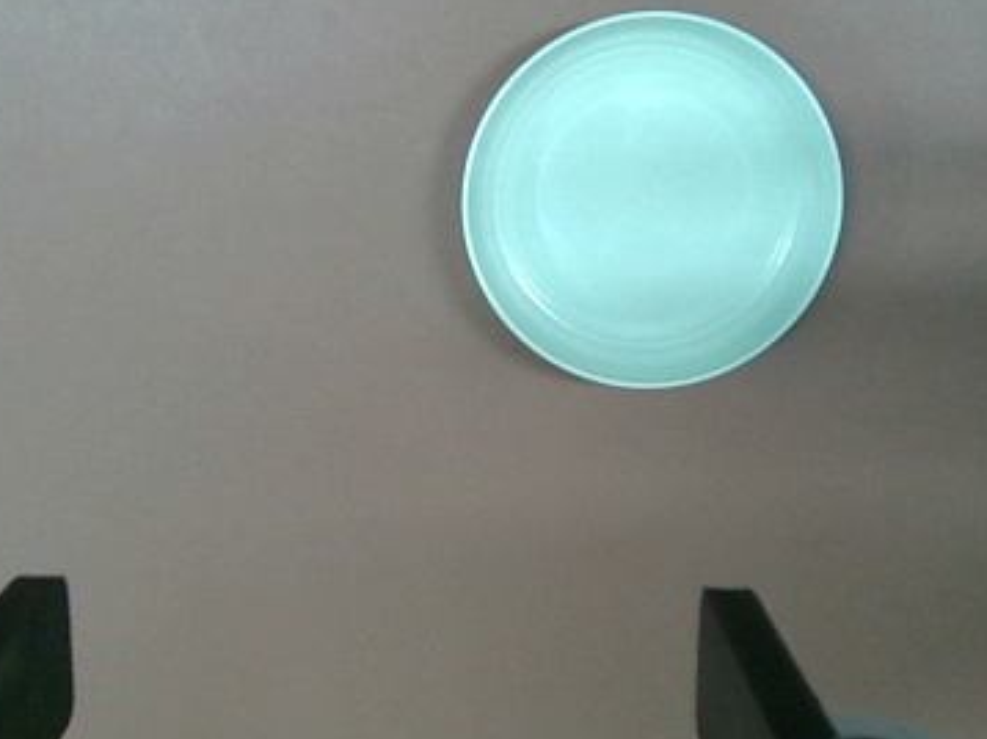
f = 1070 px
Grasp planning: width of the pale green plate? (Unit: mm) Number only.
182

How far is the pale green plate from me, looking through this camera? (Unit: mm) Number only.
532

